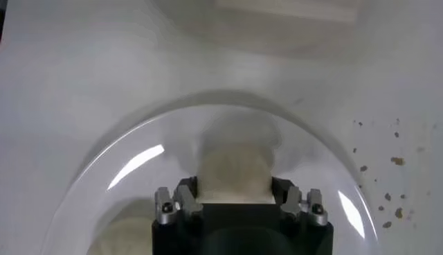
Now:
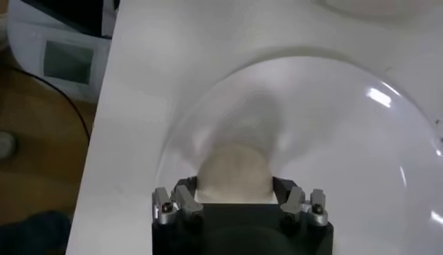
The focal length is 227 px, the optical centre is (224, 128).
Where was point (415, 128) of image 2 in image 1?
[330, 162]
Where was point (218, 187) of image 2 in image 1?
moved
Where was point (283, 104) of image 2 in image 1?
[188, 156]
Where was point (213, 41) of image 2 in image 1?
[106, 96]
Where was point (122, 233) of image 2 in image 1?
out of view
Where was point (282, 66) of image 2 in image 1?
[176, 117]
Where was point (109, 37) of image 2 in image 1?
hidden
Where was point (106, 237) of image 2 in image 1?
out of view
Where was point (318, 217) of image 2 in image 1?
on the gripper
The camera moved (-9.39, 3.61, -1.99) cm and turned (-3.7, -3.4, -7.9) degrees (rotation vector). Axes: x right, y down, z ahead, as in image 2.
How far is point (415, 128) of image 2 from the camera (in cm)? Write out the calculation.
Same point in image 1: (330, 162)
Lens distortion: small
Corrected for the turn = (330, 162) rotated by (3.7, 3.4, 7.9) degrees = (341, 163)
Parallax in x = 341 - 415 = -74 px
Pixels from centre = 341 - 224 = 117 px
Depth = (focal length · move right - pixels from centre · move ahead) / parallax = (227 · (-9.39) - 117 · (-1.99)) / (-74) = (-2131.53 - (-232.83)) / (-74) = -1898.7 / (-74) = 25.7 cm
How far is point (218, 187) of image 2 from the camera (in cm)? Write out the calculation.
Same point in image 1: it moved, so can't triangulate
Estimated depth ≈ 22.6 cm
